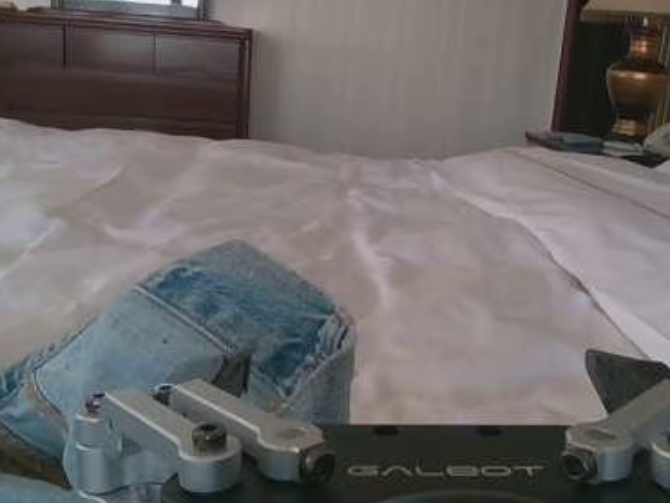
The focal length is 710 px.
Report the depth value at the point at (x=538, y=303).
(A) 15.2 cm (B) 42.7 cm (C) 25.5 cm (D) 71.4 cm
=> (D) 71.4 cm
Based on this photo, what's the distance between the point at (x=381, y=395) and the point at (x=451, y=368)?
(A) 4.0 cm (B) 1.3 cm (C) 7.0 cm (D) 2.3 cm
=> (C) 7.0 cm
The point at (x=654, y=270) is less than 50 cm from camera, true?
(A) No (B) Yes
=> (A) No
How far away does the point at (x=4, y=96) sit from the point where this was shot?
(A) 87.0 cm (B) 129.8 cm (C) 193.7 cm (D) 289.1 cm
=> (D) 289.1 cm
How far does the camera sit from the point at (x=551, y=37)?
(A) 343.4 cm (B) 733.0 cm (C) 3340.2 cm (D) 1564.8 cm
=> (A) 343.4 cm
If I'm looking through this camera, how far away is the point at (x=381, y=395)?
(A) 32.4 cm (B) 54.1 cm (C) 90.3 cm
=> (B) 54.1 cm
